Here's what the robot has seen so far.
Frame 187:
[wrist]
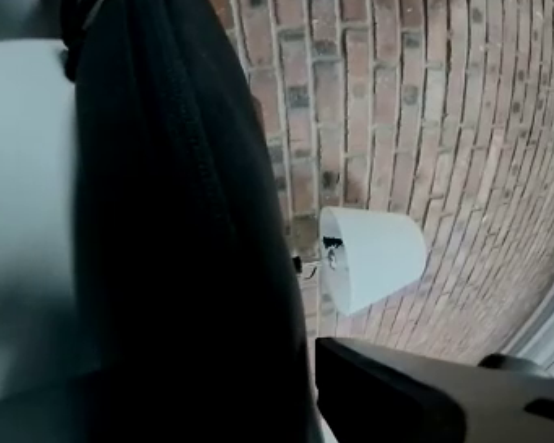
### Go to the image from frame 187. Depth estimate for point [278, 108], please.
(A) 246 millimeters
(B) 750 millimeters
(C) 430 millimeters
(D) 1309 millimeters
C

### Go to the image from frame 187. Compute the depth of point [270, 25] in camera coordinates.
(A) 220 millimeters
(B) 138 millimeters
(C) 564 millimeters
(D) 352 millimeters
D

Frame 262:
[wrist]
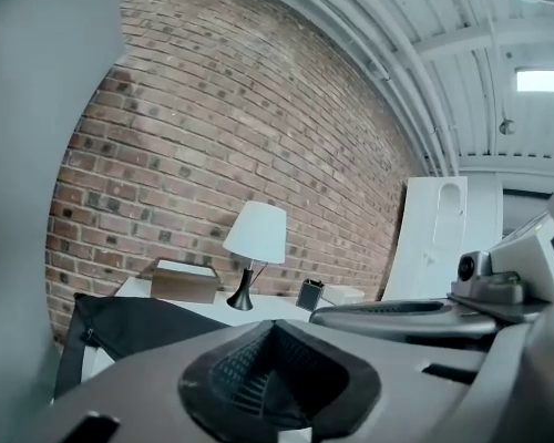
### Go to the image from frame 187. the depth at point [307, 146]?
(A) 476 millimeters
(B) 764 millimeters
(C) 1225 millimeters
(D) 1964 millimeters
A

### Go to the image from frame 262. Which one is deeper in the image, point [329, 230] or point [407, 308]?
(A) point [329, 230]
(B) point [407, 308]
A

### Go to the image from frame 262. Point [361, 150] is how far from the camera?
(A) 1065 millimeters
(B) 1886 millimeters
A

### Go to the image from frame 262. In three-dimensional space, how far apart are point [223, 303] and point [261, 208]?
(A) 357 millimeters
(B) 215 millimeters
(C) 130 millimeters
A

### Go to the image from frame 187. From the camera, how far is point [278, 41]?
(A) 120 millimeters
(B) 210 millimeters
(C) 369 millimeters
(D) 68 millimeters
C

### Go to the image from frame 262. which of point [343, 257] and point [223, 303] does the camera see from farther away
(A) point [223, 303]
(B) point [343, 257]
B

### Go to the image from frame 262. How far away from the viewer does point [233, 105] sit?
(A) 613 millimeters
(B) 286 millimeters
A

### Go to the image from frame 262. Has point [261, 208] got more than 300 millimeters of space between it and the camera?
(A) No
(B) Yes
B

